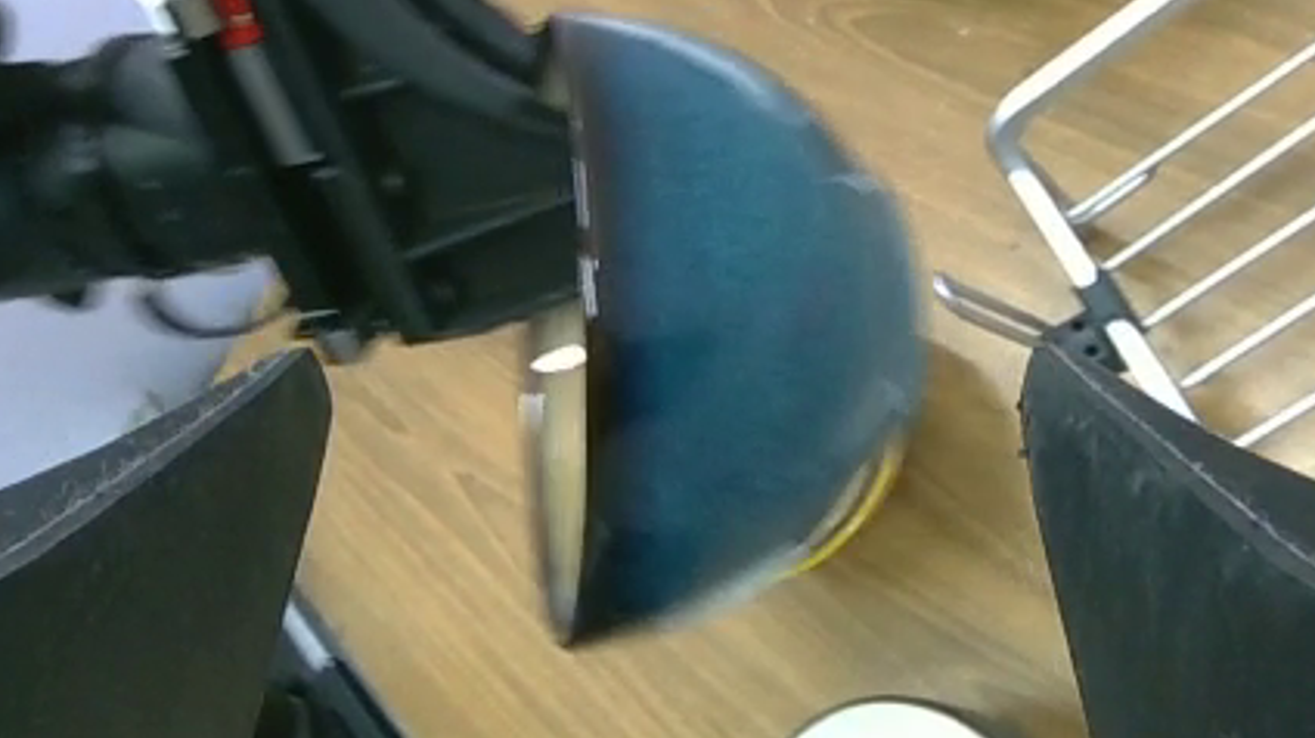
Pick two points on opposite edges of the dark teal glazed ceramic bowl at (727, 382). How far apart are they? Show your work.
Real size ~ 9.3 cm
Edge pixels: (708, 610), (749, 63)
Apparent size = sqrt((749 - 708)**2 + (610 - 63)**2) = 549 px
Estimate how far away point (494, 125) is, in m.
0.27
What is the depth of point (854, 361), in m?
0.20
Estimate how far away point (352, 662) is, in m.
0.60
